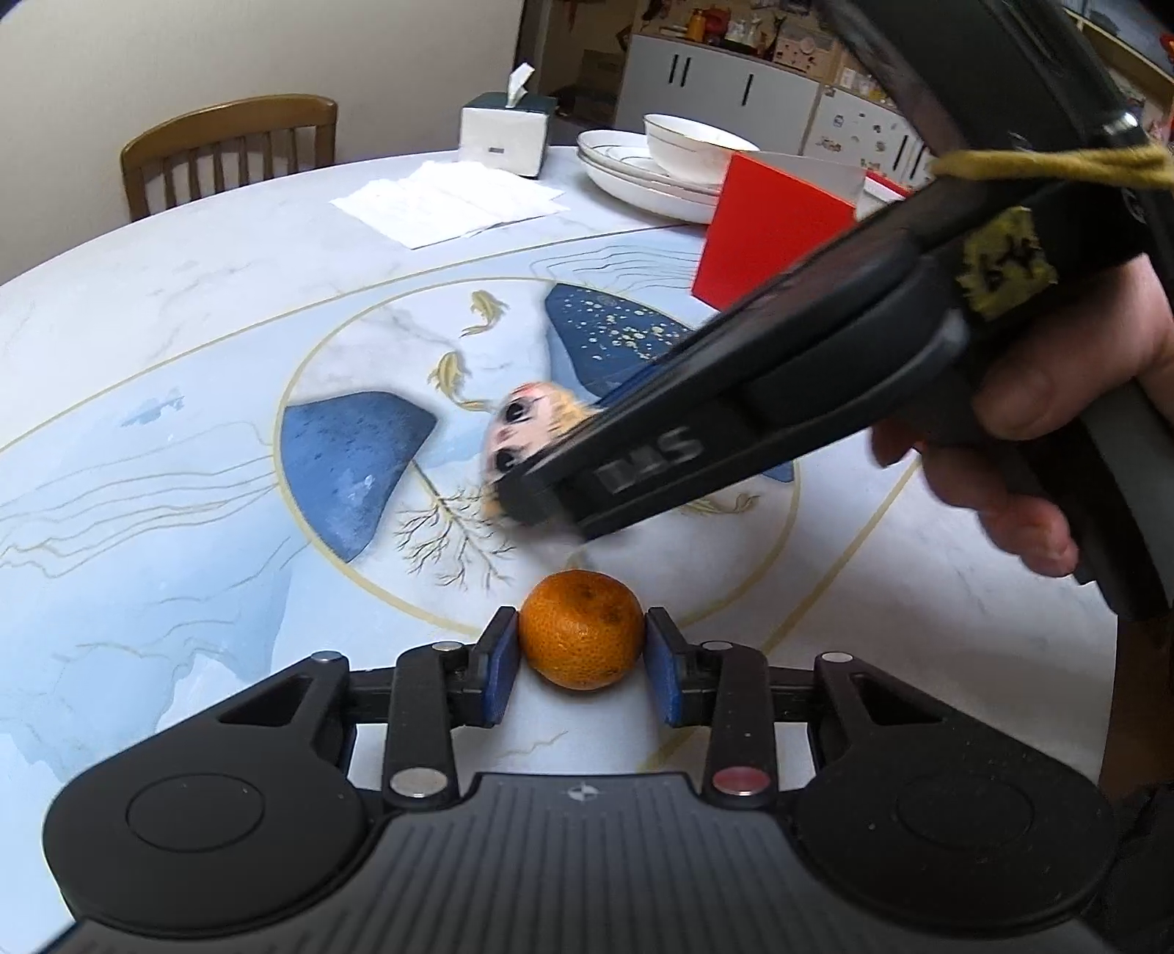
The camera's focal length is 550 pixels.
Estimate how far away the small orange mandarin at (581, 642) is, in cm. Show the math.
Actual span ~ 3.3 cm
Endpoints: (581, 570), (581, 692)
Span in the image = 692 - 570 = 122 px
Distance = focal length * actual span / span in the image = 550 * 3.3 / 122 = 14.9 cm
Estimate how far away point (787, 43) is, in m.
1.61
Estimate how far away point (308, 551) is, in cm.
17.9
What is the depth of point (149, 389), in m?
0.22
